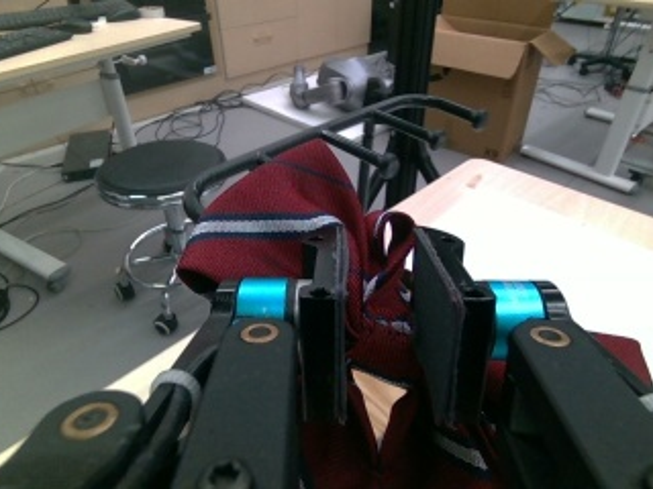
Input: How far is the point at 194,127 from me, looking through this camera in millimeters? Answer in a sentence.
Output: From where the picture was taken, the point at 194,127 is about 2374mm away.
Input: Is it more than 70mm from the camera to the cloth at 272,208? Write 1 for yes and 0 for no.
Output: 1
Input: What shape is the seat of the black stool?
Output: Round
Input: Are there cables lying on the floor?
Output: Yes, there are.
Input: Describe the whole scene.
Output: A robot gripper with two black jaws is at a striped dark red fabric item, part of which hangs over a black metal rack with prongs. Behind it is a room with a grey floor, a round stool, desks, loose cables and an open cardboard box.
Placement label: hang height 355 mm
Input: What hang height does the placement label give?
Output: 355 mm
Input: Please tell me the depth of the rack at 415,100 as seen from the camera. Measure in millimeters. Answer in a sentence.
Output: From the viewpoint of this photo, the rack at 415,100 is 286mm away.
